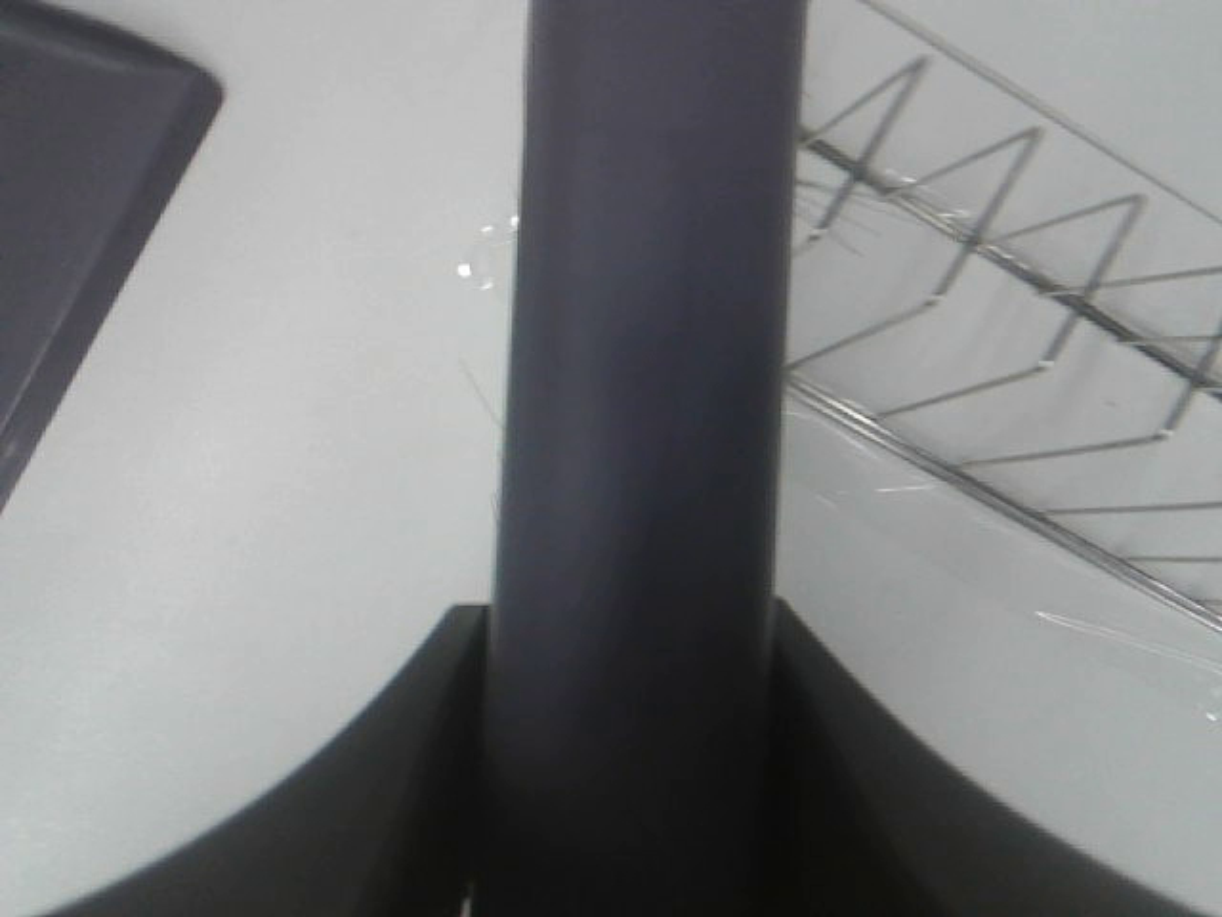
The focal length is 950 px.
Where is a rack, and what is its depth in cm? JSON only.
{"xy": [1012, 287], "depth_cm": 34.8}
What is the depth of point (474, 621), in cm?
10.9
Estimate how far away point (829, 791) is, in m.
0.081
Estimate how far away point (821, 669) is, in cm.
9.8
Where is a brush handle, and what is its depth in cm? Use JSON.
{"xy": [640, 365], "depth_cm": 8.6}
